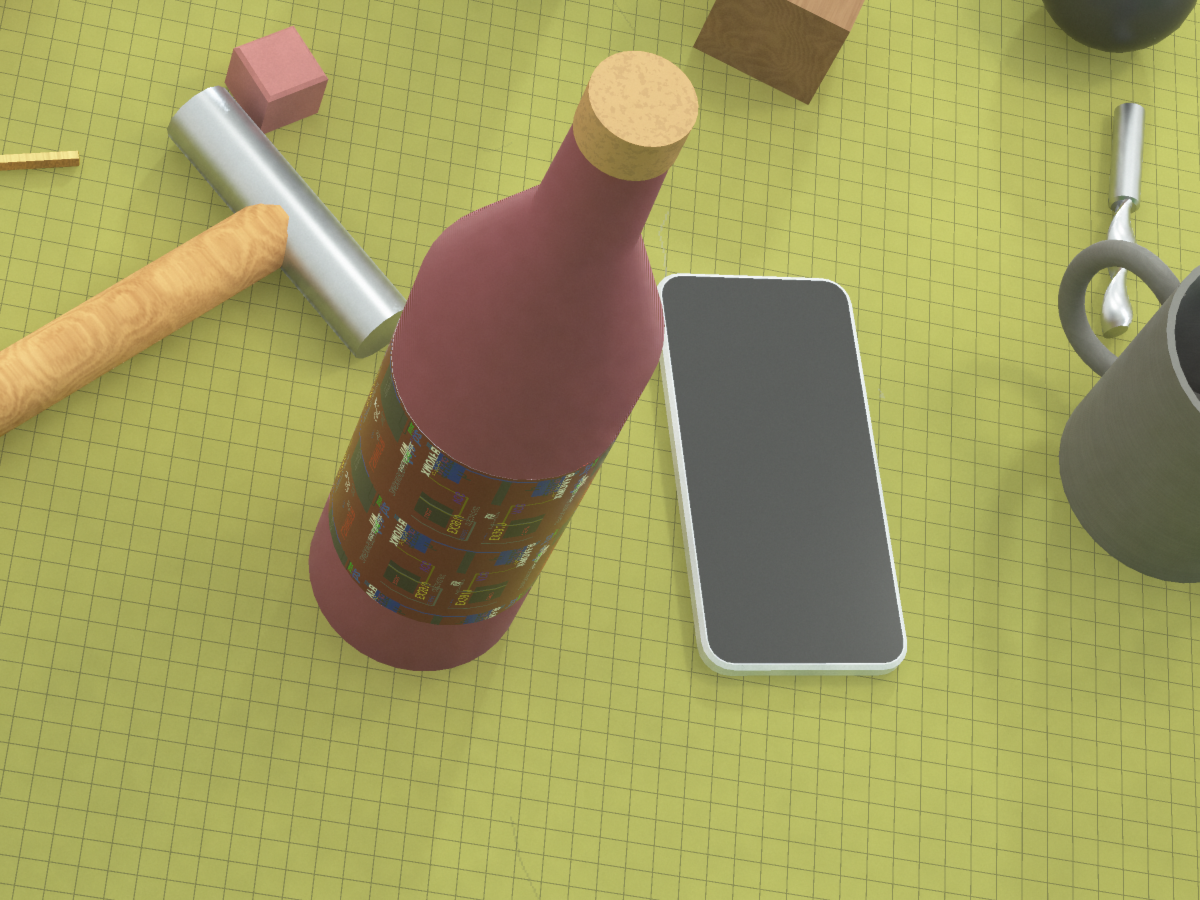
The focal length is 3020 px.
(1) How far back from the lens is the phone seen at (778, 478)?
Solution: 109.7cm.
(2) What is the distance between the camera and the block seen at (276, 79)?
Solution: 109.9cm.
(3) Determine whether the bottle seen at (504, 387) is positioned at a distance of less than 41cm from the camera.
Solution: No.
